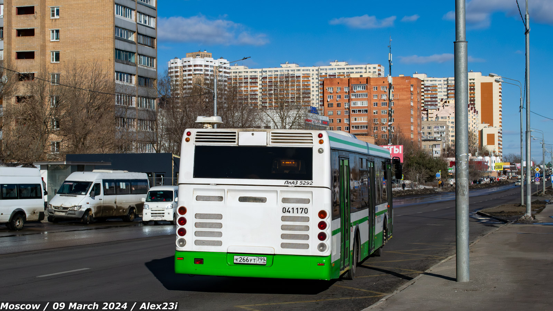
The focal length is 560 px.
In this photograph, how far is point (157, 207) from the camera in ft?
89.6

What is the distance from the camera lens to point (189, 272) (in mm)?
8672

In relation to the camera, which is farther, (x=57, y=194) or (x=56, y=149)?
(x=56, y=149)

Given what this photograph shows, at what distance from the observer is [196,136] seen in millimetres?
9078

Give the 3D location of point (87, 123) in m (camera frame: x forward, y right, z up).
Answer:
(53.03, -17.87, 3.05)

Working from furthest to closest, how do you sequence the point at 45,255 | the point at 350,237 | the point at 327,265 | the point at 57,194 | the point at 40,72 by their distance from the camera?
1. the point at 40,72
2. the point at 57,194
3. the point at 45,255
4. the point at 350,237
5. the point at 327,265

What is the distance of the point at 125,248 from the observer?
647 inches

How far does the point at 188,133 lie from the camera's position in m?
9.08

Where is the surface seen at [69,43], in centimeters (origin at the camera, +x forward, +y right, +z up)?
(7250, -2671, 1444)

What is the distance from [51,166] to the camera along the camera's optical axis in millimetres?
35875

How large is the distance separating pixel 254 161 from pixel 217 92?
53.7m

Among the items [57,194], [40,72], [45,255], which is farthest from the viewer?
[40,72]

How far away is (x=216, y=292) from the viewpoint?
9344 mm

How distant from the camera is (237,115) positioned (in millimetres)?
61375

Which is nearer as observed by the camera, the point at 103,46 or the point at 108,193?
the point at 108,193

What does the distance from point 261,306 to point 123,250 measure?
28.8 feet

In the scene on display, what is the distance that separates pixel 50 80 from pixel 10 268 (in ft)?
154

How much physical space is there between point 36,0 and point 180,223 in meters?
72.2

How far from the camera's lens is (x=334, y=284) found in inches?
404

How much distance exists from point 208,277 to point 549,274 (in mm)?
6548

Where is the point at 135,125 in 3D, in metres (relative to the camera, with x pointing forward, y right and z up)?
(64.69, -16.23, 3.44)

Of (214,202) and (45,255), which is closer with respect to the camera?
(214,202)

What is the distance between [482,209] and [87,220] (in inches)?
1036
